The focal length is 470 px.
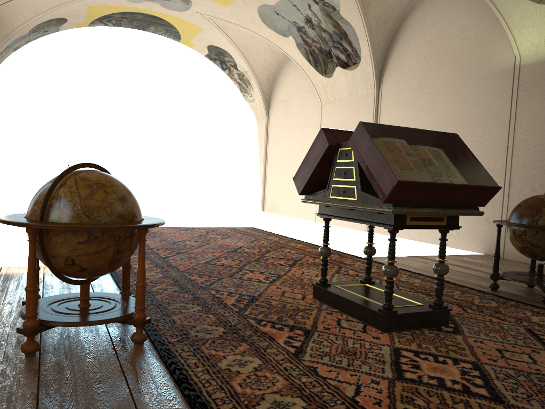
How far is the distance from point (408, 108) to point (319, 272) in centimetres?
751

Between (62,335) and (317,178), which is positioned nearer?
(62,335)

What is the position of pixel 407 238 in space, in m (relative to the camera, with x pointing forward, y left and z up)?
(12.86, -3.68, -0.68)

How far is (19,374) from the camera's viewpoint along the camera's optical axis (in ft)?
10.3

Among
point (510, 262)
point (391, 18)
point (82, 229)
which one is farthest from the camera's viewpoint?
point (391, 18)

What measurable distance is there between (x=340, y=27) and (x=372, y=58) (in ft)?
4.37

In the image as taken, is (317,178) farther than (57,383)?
Yes

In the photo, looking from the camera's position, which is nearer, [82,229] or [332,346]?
[82,229]

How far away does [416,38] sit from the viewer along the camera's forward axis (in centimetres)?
1266

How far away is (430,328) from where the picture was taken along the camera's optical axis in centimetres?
458

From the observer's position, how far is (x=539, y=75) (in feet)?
30.8

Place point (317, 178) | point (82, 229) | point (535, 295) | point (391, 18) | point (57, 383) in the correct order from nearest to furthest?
point (57, 383) → point (82, 229) → point (317, 178) → point (535, 295) → point (391, 18)

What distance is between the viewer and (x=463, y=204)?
4.48 m

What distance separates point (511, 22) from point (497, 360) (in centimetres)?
834

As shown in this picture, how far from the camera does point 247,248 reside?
9.35m

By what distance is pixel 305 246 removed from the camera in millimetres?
10038

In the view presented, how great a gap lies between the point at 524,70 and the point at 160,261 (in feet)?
26.8

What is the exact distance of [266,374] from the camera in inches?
130

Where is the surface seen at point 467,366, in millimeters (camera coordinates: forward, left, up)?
(3625, -1498, -1172)

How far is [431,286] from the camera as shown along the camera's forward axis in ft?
21.6

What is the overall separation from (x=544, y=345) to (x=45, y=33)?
64.8 feet

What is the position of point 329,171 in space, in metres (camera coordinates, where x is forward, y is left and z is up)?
(5.25, -0.63, 0.48)

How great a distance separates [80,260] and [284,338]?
178cm
